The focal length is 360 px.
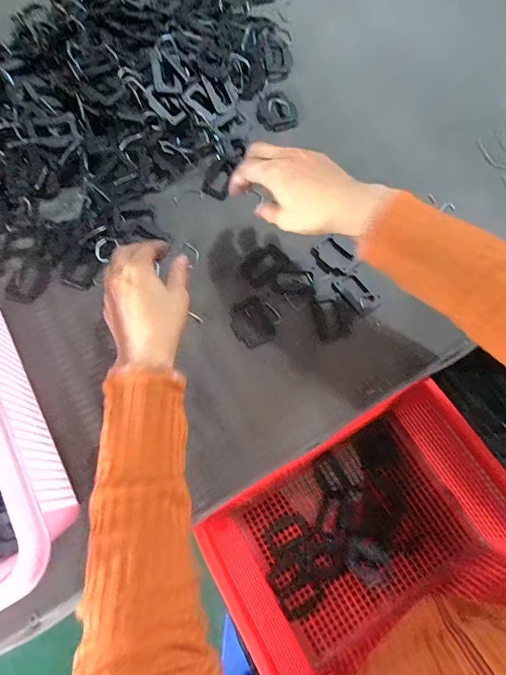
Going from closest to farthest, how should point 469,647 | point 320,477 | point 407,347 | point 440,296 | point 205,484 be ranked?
point 469,647 < point 440,296 < point 205,484 < point 407,347 < point 320,477

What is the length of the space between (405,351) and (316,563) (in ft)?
0.919

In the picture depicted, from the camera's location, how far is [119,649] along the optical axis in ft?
0.703

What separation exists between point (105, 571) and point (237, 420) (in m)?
0.165

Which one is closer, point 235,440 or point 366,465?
point 235,440

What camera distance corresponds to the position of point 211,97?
0.457m

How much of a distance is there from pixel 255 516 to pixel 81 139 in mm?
513

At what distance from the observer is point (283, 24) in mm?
511

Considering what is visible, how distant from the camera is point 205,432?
355 mm

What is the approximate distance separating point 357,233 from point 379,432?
0.958 feet

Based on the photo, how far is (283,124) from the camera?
462 mm

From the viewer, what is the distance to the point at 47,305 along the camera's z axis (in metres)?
0.397

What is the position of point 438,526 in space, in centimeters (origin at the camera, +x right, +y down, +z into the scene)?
(23.1, 23.6, 44.6)

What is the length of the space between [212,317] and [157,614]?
258 millimetres

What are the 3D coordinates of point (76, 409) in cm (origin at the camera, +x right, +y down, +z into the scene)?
(-18.2, 7.5, 36.9)

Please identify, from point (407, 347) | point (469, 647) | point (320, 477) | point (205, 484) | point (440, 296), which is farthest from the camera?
point (320, 477)

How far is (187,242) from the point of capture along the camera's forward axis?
418 mm

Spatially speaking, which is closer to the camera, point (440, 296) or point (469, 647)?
point (469, 647)

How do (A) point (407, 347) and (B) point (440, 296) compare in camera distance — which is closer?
(B) point (440, 296)

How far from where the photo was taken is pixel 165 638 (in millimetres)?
232

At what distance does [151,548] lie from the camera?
0.794 ft

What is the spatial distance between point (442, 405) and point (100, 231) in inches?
17.25

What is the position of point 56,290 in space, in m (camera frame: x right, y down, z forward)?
(-0.220, -0.052, 0.401)
